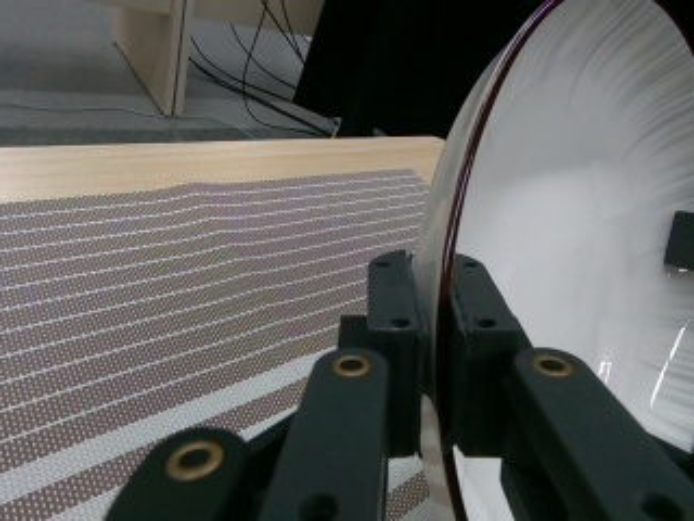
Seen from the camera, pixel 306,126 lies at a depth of 1866 mm.
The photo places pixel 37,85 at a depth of 1583 mm.
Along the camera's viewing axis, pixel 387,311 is 84 mm out.
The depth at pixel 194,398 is 220 mm.
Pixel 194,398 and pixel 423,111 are 1378 mm apart.
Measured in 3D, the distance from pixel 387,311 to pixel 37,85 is 1885 mm.
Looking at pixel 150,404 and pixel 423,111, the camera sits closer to pixel 150,404.
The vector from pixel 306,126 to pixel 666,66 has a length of 1789 mm.
